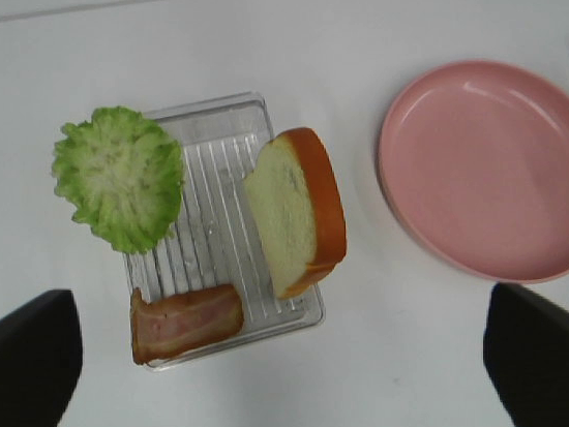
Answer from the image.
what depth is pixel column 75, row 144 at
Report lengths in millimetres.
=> Somewhere near 359 millimetres.
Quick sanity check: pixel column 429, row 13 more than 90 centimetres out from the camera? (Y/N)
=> N
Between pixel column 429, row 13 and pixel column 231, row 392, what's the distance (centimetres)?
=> It comes to 40.7 centimetres.
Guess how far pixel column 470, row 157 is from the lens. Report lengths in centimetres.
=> The depth is 47.0 centimetres.
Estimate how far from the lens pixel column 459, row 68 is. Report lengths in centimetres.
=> I'd say 47.1 centimetres.
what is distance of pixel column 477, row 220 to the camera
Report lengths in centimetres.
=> 45.4 centimetres, roughly.
